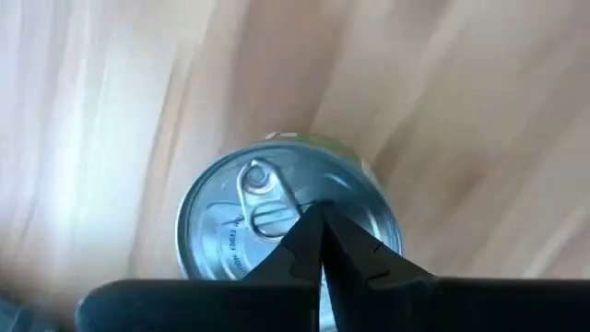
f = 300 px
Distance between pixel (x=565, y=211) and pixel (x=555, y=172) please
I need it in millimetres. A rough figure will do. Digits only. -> 18
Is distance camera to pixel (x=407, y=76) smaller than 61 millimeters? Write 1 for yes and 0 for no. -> 0
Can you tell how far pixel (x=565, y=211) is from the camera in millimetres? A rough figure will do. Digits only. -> 120
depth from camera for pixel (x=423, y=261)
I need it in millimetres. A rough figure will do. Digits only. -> 137
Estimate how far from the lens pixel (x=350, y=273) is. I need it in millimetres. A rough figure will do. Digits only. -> 69
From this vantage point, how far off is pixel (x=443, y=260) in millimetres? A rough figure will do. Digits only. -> 136
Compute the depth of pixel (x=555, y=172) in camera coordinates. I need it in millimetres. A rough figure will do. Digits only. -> 116
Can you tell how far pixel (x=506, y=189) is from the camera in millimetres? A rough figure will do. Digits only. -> 121
